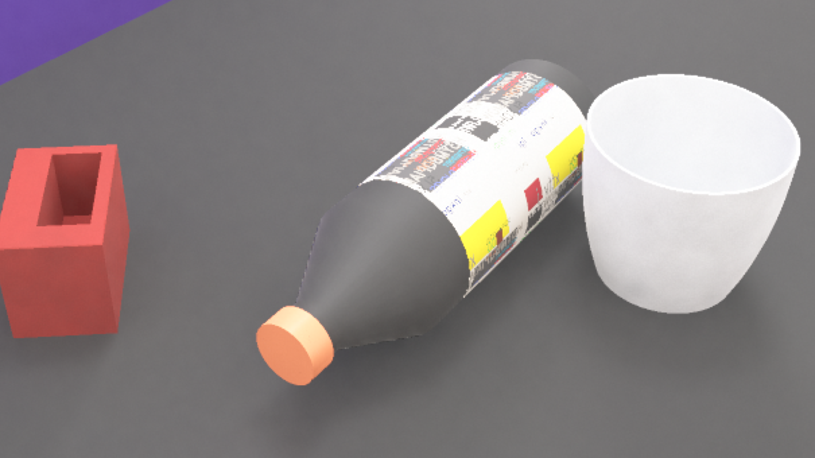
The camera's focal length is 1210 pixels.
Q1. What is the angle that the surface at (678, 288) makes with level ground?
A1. 76°.

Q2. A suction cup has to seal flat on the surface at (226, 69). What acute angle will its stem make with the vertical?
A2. 0°.

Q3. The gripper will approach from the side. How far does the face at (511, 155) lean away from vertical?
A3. 55°.

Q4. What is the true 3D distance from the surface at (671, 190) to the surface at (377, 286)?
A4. 12.8 cm.

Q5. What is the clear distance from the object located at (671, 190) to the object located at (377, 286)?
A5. 0.8 cm.

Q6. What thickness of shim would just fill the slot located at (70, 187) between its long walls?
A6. 2.3 cm.

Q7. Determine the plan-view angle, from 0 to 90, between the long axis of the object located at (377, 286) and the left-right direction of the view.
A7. 55°.

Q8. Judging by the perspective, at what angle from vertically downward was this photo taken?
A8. 50°.

